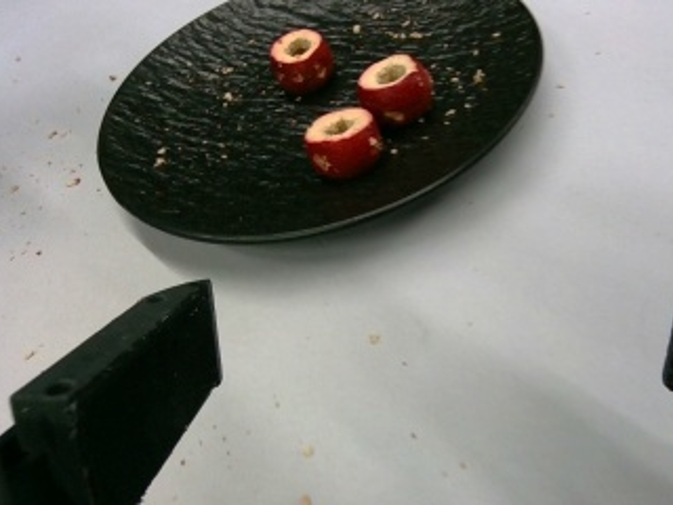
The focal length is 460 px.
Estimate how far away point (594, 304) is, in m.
0.147
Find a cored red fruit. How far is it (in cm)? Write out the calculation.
Position in the image: (301, 59)
Edge pixels: (274, 75), (329, 47)
Size in the image = sqrt((329 - 274)^2 + (75 - 47)^2) = 62 px
Real size ≈ 2.9 cm
Distance from the camera = focal length * real size / size in the image = 460 * 2.9 / 62 = 21.5 cm
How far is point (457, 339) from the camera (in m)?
0.147
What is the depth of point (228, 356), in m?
0.158
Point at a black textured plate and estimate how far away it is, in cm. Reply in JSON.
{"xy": [205, 169], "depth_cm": 19.9}
